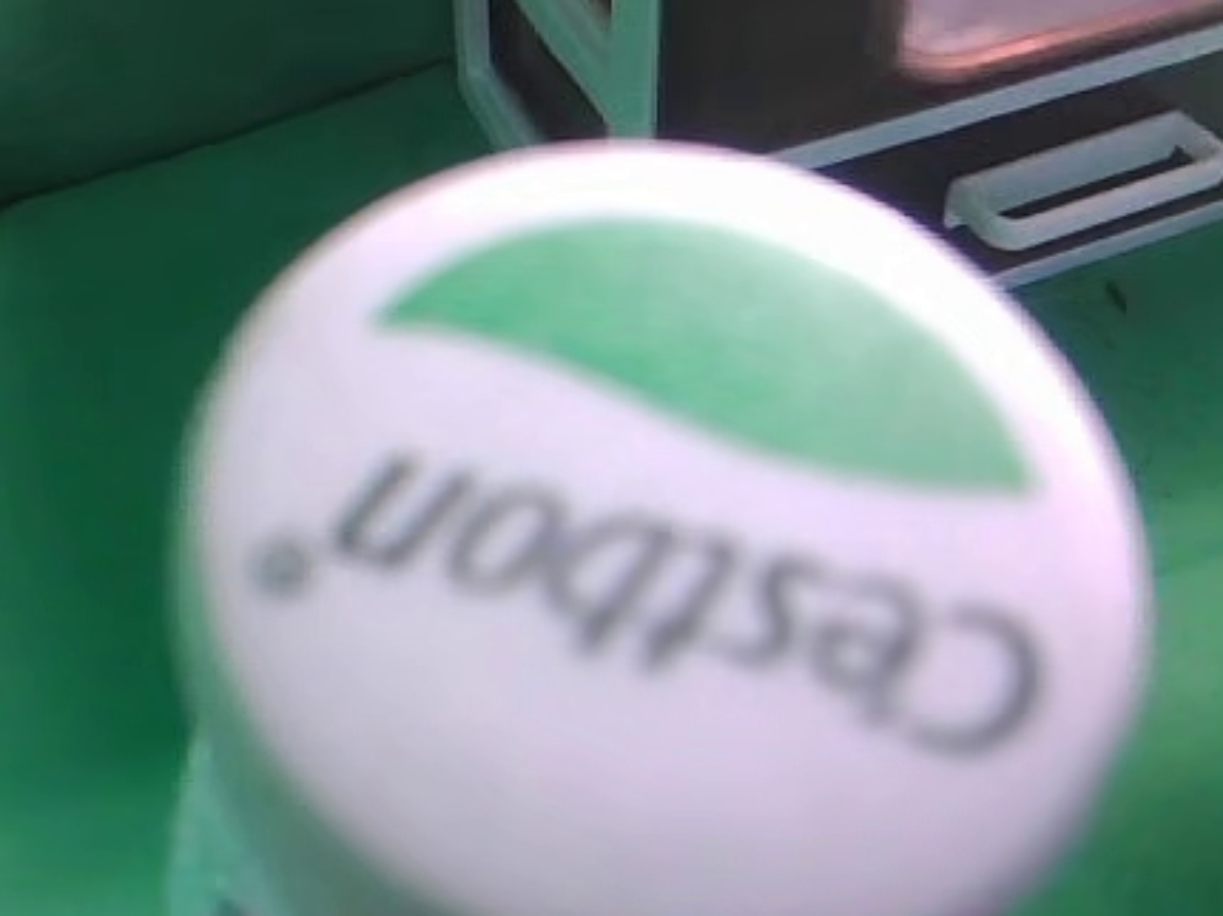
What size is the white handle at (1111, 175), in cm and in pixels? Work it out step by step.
Real span ≈ 10.8 cm
Opposite edges: (951, 226), (1220, 141)
Span in pixels = √((1220 - 951)² + (226 - 141)²) = 282 px
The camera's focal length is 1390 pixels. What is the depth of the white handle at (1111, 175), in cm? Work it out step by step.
Distance from the camera = focal length · real span / span in pixels = 1390 · 10.8 / 282 = 53.2 cm
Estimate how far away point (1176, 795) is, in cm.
45.0
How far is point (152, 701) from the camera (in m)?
0.486
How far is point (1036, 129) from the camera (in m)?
0.525
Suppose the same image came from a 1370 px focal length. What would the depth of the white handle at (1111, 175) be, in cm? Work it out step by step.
Distance from the camera = focal length · real span / span in pixels = 1370 · 10.8 / 282 = 52.5 cm
